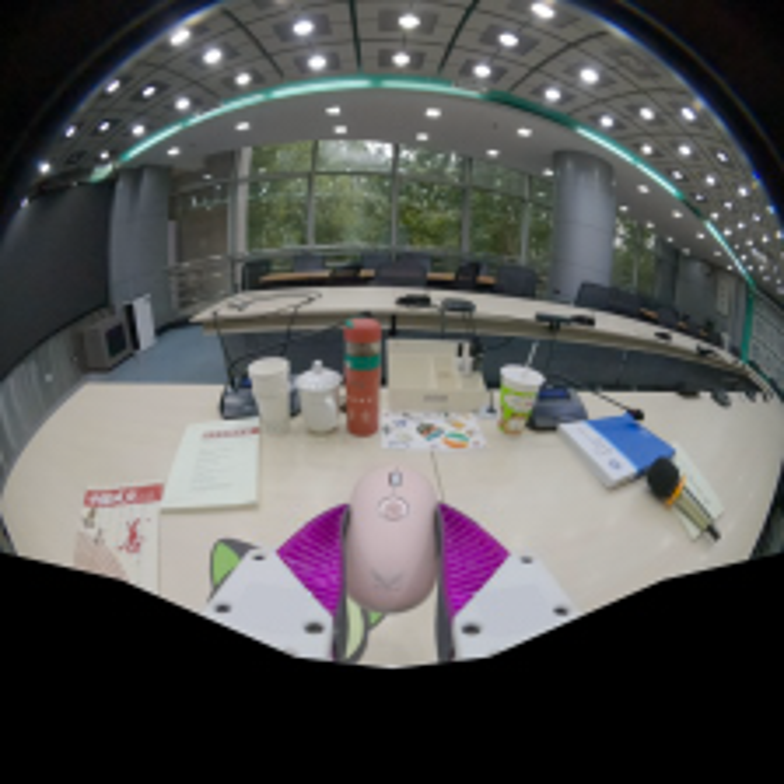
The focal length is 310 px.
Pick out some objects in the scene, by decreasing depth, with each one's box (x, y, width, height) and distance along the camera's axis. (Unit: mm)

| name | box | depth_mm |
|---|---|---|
| black microphone | [536, 312, 59, 17] | 1634 |
| beige storage box | [385, 340, 101, 73] | 713 |
| colorful sticker sheet | [382, 413, 104, 39] | 618 |
| white paper cup | [256, 392, 34, 42] | 565 |
| white paper cup | [497, 364, 49, 70] | 547 |
| white lidded mug | [298, 360, 45, 74] | 540 |
| white lidded mug | [248, 357, 42, 77] | 530 |
| white paper cup | [248, 357, 42, 35] | 526 |
| red thermos bottle | [343, 318, 39, 120] | 515 |
| blue and white book | [560, 413, 116, 73] | 514 |
| white paper document | [161, 416, 98, 95] | 481 |

